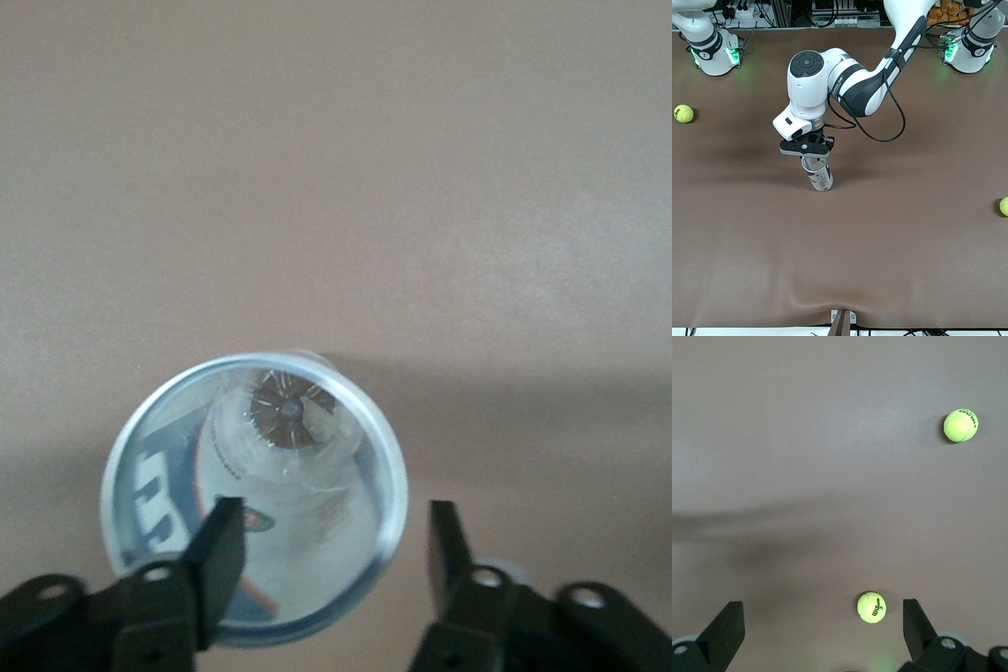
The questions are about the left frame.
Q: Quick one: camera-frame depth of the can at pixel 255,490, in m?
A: The can at pixel 255,490 has a depth from the camera of 0.252 m.
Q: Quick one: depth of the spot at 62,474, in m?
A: The spot at 62,474 has a depth from the camera of 0.345 m.
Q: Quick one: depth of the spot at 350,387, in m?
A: The spot at 350,387 has a depth from the camera of 0.202 m.
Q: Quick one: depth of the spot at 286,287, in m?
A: The spot at 286,287 has a depth from the camera of 0.353 m.
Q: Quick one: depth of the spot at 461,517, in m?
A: The spot at 461,517 has a depth from the camera of 0.346 m.
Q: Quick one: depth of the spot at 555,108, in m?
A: The spot at 555,108 has a depth from the camera of 0.361 m.
